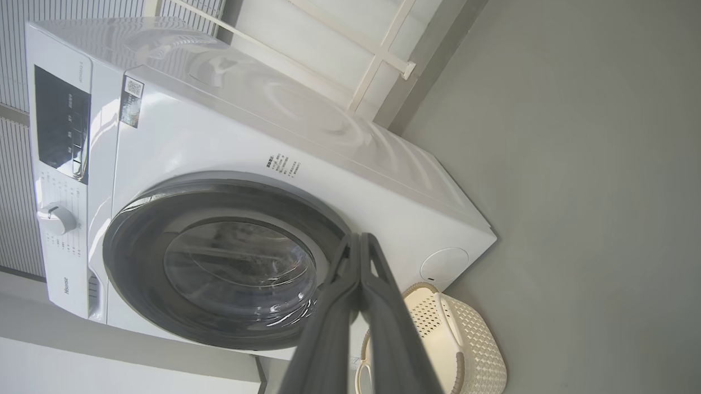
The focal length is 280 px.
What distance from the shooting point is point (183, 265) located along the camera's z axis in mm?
556

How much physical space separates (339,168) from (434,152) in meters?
0.62

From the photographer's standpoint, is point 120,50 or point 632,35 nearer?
point 120,50

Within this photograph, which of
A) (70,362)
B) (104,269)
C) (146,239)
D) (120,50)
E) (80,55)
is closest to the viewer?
(80,55)

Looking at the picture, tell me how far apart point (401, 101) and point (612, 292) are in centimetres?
103.3

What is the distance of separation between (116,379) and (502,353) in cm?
196.3

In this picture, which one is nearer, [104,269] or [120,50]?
[120,50]

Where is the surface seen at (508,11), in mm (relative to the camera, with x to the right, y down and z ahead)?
(505, -595, 902)

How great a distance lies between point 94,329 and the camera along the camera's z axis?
5.182 ft

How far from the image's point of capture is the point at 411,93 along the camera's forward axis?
119.8 cm

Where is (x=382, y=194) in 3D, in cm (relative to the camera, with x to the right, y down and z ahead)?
(5.5, -0.4, 48.4)

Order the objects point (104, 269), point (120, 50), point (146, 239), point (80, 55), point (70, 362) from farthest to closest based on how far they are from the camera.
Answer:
point (70, 362) > point (104, 269) > point (146, 239) > point (120, 50) > point (80, 55)

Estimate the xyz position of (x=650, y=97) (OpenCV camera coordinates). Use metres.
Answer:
(0.494, -0.166, 0.438)

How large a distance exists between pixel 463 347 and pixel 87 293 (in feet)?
2.47

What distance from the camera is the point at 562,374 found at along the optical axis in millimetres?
390

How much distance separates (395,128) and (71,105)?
1.09 m

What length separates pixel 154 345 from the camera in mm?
1676

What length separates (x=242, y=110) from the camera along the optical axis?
1.447 feet

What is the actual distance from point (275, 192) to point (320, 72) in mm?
1128

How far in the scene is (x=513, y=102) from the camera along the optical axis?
726 mm

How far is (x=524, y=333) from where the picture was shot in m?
0.47

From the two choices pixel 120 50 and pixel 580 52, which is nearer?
pixel 120 50

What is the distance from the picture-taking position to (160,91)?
370mm
